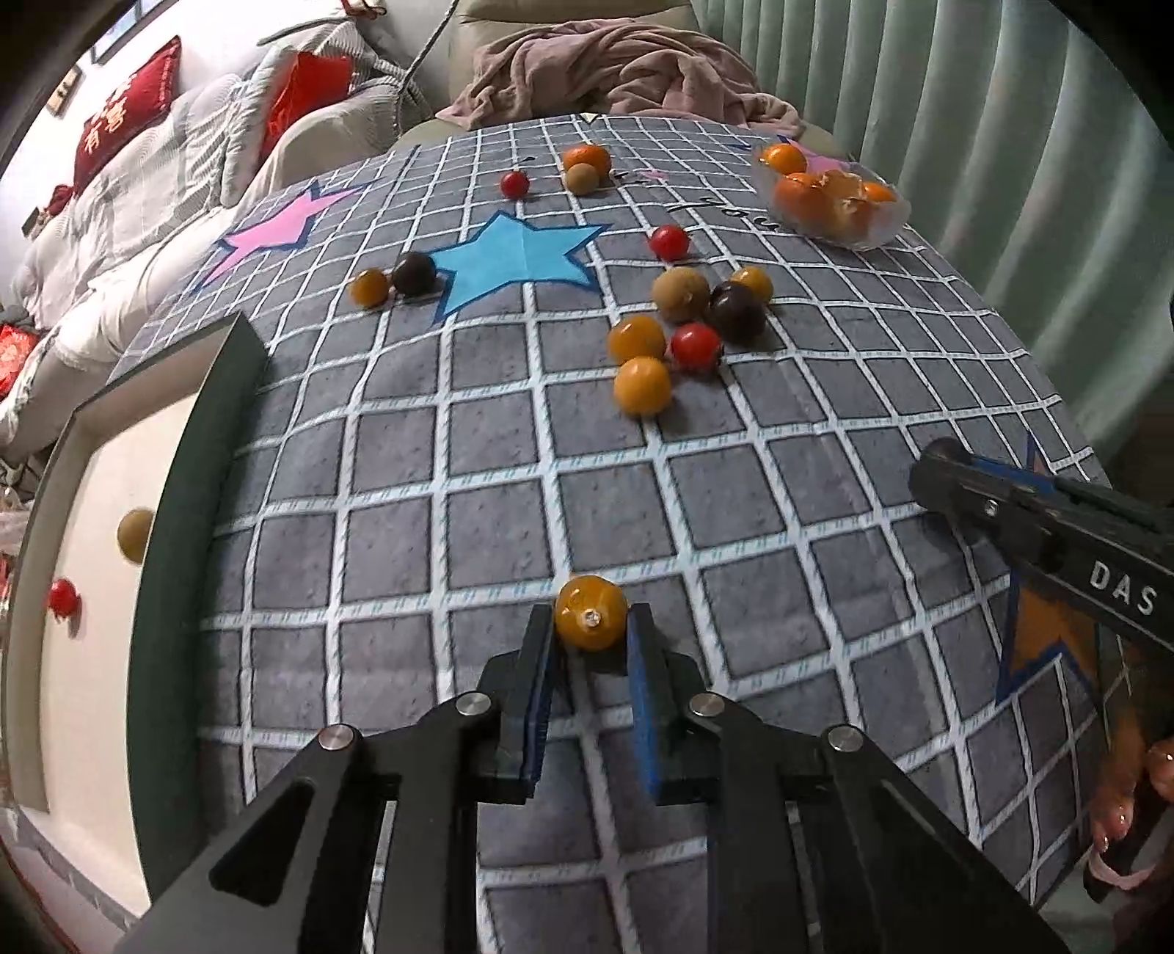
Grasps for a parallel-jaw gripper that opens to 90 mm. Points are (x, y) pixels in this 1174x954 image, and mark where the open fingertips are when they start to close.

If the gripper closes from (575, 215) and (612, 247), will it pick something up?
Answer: No

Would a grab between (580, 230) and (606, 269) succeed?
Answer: No

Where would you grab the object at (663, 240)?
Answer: [[615, 252], [720, 250]]

